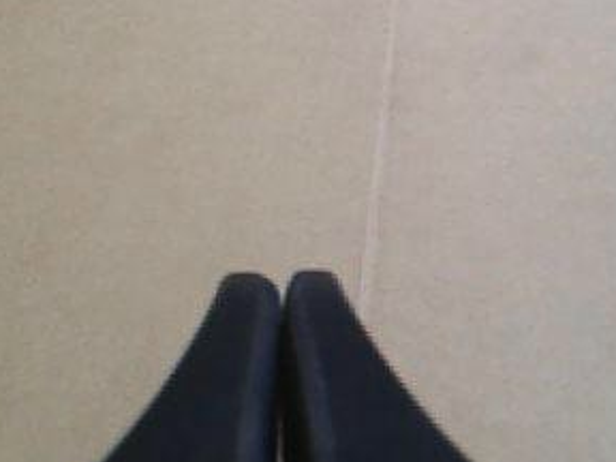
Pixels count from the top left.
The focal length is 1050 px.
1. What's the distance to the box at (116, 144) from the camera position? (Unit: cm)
35.8
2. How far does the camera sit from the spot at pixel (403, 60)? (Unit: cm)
38.0
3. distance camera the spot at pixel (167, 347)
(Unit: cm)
31.0
